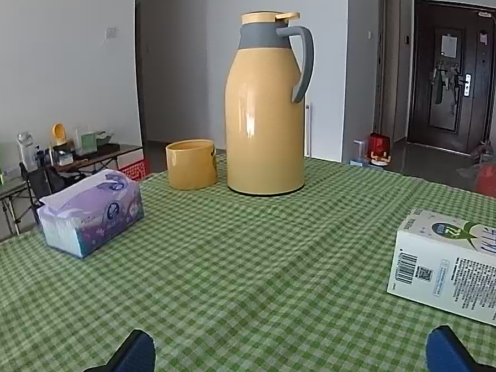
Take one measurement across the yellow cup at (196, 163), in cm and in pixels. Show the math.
Real span ≈ 9.2 cm
Endpoints: (166, 166), (216, 162)
Span in the image = √((216 − 166)² + (166 − 162)²) = 50 px
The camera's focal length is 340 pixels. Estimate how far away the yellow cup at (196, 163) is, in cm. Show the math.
Distance from the camera = focal length × real span ÷ span in the image = 340 × 9.2 ÷ 50 = 62.6 cm
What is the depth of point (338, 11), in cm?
231.5
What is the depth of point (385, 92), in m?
3.695
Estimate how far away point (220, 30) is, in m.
2.961
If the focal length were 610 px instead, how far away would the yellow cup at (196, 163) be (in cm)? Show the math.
Distance from the camera = focal length × real span ÷ span in the image = 610 × 9.2 ÷ 50 = 112.2 cm
